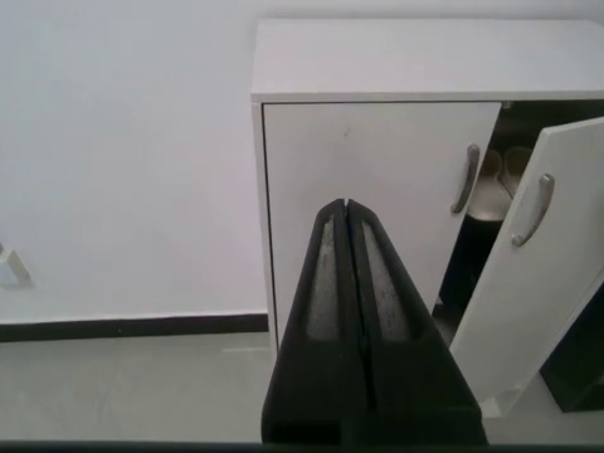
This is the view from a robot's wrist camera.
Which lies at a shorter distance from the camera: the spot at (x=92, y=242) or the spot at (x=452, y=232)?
spot at (x=452, y=232)
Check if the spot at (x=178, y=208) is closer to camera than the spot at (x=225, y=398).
yes
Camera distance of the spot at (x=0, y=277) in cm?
84
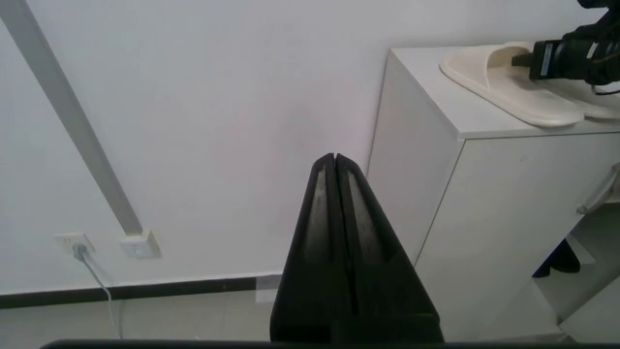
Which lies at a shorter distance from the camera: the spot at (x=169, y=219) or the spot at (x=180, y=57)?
spot at (x=180, y=57)
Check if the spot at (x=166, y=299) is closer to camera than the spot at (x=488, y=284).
no
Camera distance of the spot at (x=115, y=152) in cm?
59
